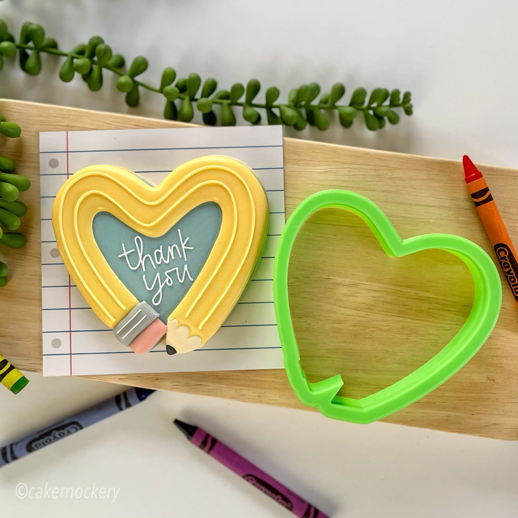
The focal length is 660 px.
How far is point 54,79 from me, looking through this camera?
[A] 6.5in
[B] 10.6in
[B]
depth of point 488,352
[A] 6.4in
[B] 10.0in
[B]
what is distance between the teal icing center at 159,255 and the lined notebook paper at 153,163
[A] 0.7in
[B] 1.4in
[B]
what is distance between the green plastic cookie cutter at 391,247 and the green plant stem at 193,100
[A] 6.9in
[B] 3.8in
[B]
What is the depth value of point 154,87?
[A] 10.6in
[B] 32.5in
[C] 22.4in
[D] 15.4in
[A]
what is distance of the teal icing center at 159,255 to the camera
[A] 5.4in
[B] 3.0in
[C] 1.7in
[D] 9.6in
[D]
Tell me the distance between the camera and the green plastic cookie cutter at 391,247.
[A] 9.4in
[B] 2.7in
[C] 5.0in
[A]
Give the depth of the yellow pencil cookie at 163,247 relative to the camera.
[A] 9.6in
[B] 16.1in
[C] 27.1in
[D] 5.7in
[A]
